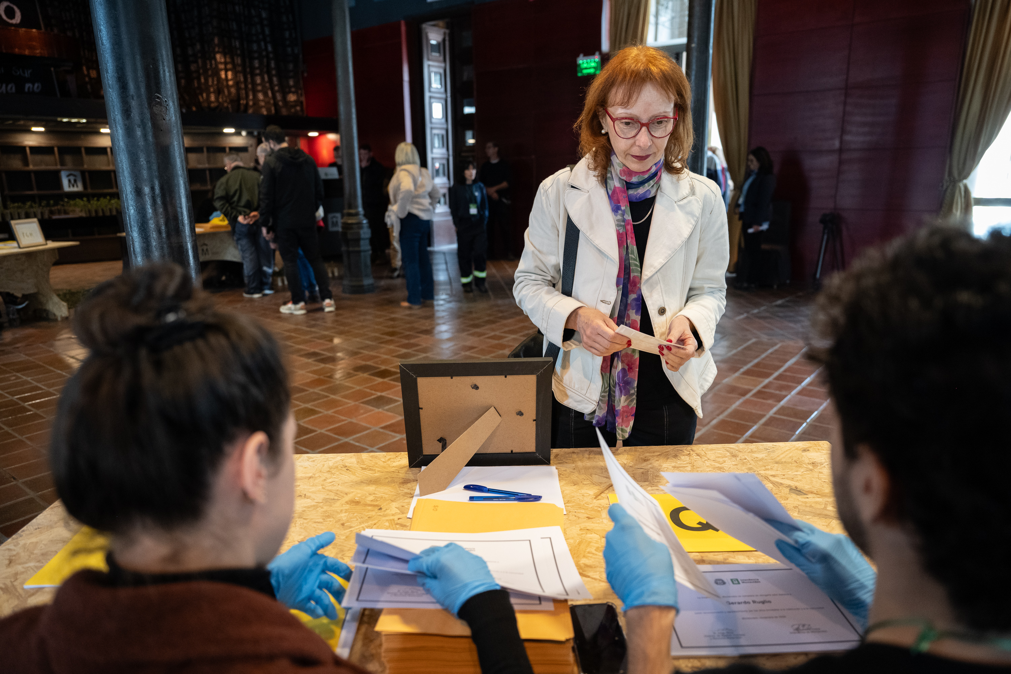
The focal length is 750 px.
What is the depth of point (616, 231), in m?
1.641
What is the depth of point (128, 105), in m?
2.077
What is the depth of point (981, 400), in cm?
63.8
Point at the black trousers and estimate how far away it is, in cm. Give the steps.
Position in the image: (642, 426)
Edge pixels: (551, 429), (695, 424)
Apparent size = √((695 - 551)² + (429 - 424)²) = 144 px
True size ≈ 32.7 cm
Depth = focal length · true size / apparent size = 750 · 32.7 / 144 = 170.3 cm
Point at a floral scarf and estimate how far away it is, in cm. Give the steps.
Position in the image: (631, 296)
Edge pixels: (619, 437), (633, 171)
Apparent size = √((633 - 619)² + (437 - 171)²) = 266 px
True size ≈ 59.0 cm
Depth = focal length · true size / apparent size = 750 · 59.0 / 266 = 166.4 cm
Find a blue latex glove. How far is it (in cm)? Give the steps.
Position in the image: (831, 565)
Edge pixels: (766, 519), (870, 601)
Apparent size = √((870 - 766)² + (601 - 519)²) = 132 px
True size ≈ 18.6 cm
Depth = focal length · true size / apparent size = 750 · 18.6 / 132 = 105.7 cm
